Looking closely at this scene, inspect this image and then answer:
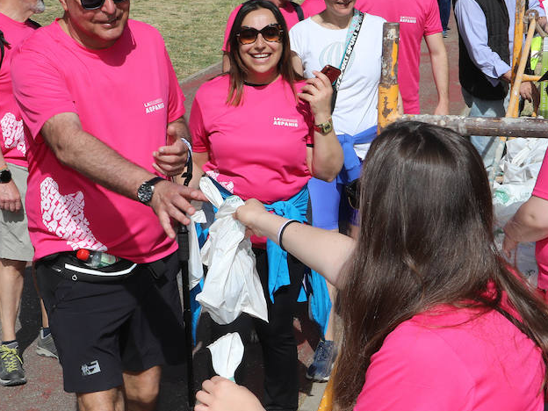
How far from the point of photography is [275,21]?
13.5ft

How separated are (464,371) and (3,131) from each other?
3.65 m

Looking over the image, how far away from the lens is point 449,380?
1.80m

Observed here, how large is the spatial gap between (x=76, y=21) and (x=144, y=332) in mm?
1176

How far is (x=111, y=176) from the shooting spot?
117 inches

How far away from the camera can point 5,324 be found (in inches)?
200

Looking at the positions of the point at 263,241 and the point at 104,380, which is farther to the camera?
the point at 263,241

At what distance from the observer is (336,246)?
8.10 feet

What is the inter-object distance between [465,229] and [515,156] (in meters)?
5.42

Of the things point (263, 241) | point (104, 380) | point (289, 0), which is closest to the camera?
point (104, 380)

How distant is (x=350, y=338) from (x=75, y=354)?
1.54 metres

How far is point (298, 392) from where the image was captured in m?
4.44

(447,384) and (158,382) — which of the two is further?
(158,382)

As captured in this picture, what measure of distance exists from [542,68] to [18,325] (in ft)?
14.1

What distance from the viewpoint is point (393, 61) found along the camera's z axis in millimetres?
2648

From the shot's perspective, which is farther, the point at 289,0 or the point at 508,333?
the point at 289,0

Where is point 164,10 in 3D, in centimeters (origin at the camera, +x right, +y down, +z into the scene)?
(-226, -402, 1966)

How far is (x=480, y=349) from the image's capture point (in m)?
1.85

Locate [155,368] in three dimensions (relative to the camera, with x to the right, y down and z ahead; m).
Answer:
(-0.47, 0.64, 3.66)

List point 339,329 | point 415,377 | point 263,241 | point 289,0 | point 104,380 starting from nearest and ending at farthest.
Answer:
point 415,377
point 339,329
point 104,380
point 263,241
point 289,0

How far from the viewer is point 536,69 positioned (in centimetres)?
726

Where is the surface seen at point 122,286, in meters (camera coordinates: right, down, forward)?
(-0.56, 0.30, 3.46)

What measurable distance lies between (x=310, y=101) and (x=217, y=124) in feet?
2.08
